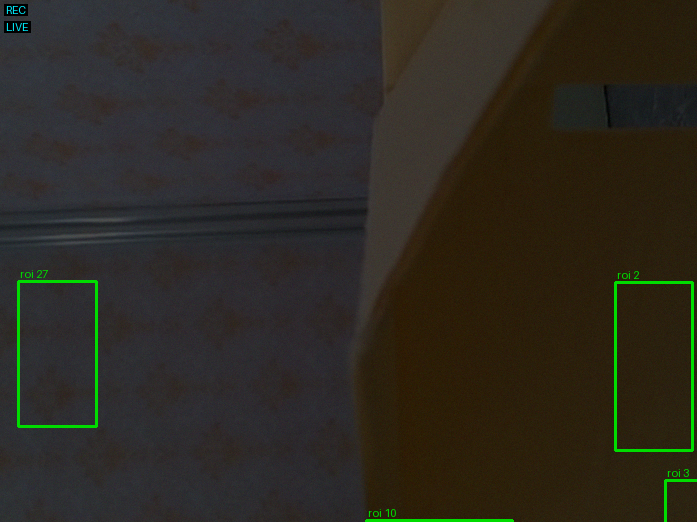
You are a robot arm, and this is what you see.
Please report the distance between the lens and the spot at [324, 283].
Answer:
809mm.
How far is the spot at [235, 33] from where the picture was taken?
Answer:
543mm.
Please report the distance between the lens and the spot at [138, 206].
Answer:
820mm.
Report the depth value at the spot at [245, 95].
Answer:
620mm.
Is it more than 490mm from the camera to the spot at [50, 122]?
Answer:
Yes.
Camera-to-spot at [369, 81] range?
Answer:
597mm.
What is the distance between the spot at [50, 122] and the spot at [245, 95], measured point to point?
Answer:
182mm.
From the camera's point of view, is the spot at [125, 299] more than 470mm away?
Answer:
Yes.
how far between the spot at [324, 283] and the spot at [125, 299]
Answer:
225mm.
